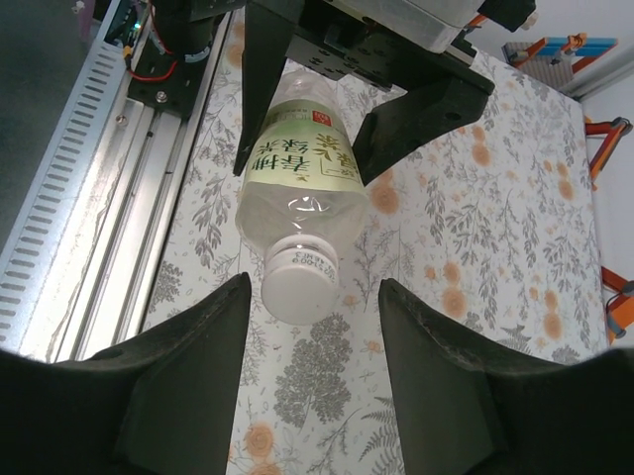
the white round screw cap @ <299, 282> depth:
15 cm
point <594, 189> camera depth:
77 cm
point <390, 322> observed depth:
13 cm
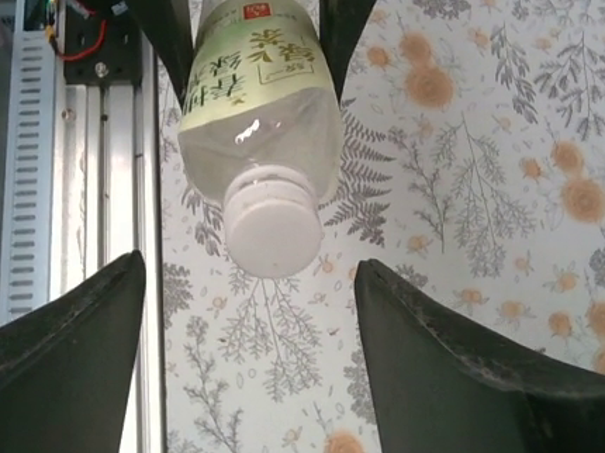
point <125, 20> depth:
50 cm
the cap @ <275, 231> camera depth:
17 cm
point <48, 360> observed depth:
8 cm
